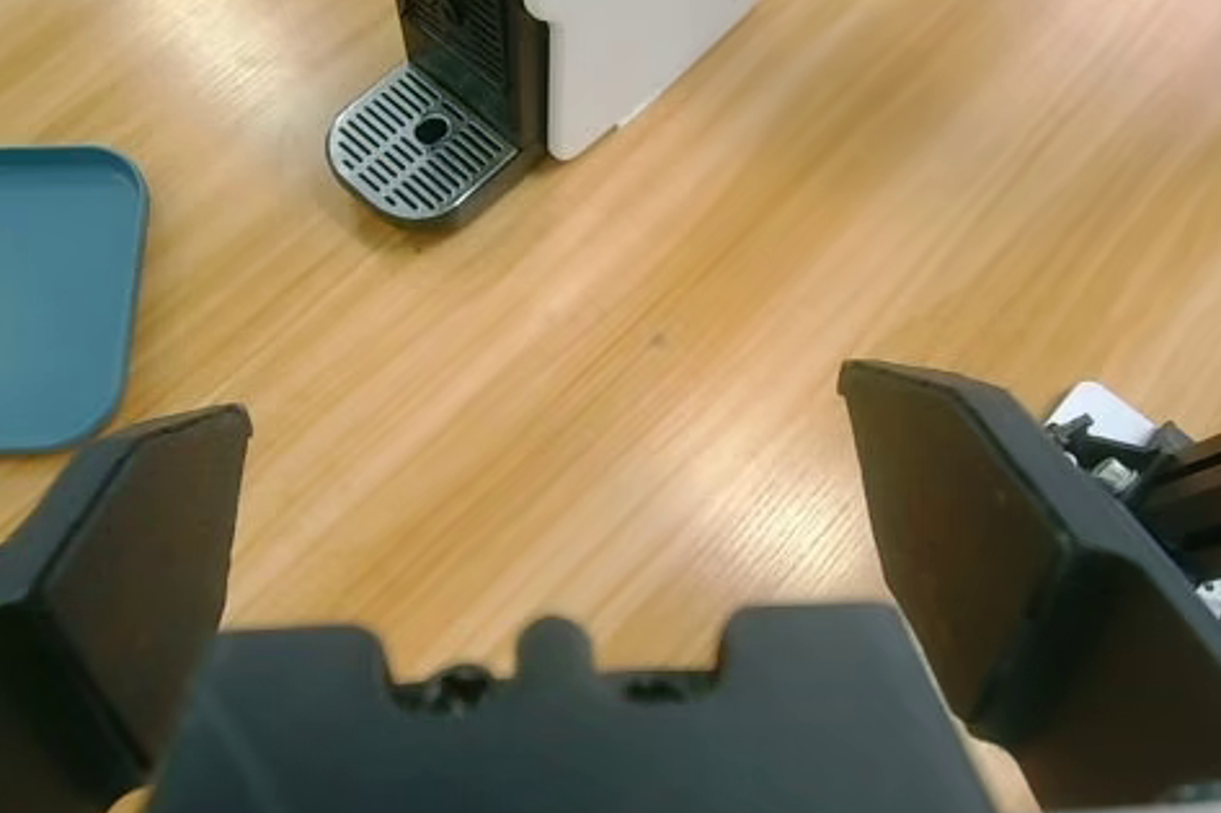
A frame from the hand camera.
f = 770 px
Q: Should the drip tray at x=411, y=153 go left or right if it is to be horizontally centred in this photo?
A: right
Q: The drip tray at x=411, y=153 narrower than 20 centimeters? (Y/N)
A: Y
